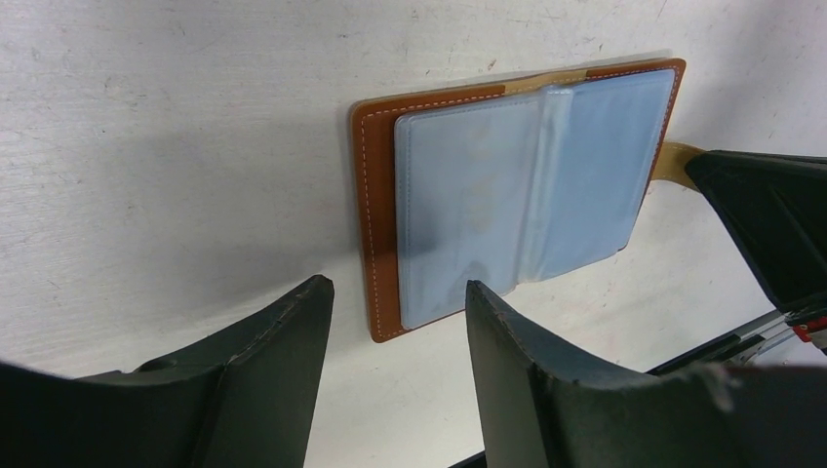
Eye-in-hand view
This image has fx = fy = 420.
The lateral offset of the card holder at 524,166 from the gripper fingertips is 0.05 metres right.
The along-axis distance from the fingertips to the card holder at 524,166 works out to 0.05 metres.
